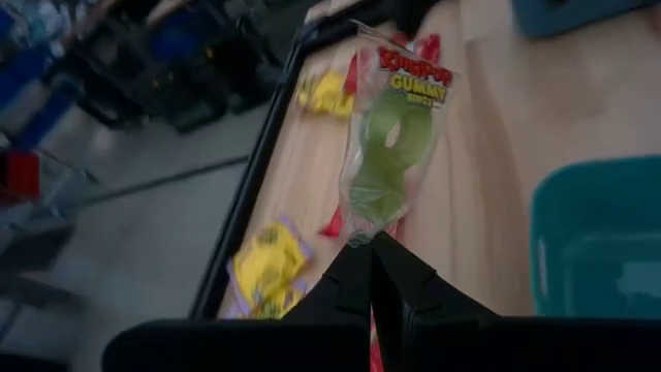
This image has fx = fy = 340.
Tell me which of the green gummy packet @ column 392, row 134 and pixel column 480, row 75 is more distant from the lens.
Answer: pixel column 480, row 75
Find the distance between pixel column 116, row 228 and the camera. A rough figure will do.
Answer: approximately 249 cm
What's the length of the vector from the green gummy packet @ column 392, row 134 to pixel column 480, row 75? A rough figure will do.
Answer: approximately 28 cm
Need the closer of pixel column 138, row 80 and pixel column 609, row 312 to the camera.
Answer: pixel column 609, row 312
